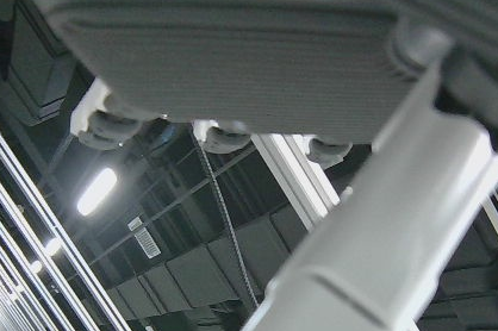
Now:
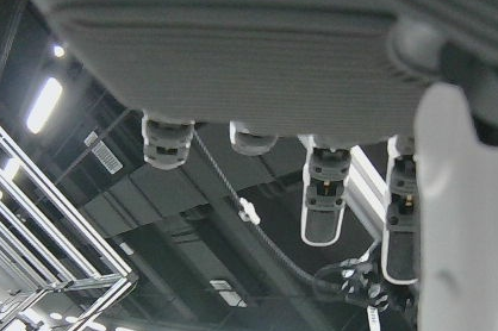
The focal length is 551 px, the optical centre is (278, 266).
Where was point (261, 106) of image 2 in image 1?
on the gripper
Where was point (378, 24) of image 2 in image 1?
on the gripper
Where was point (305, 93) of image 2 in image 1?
on the gripper
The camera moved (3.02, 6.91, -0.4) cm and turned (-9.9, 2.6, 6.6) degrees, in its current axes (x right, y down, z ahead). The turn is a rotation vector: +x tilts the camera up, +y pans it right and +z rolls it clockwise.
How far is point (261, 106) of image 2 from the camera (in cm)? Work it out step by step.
In image 1: it moves with the camera, so can't triangulate
Depth by eye ≈ 11.0 cm
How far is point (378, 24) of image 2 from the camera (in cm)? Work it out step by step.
In image 1: it moves with the camera, so can't triangulate
Depth by eye ≈ 8.5 cm
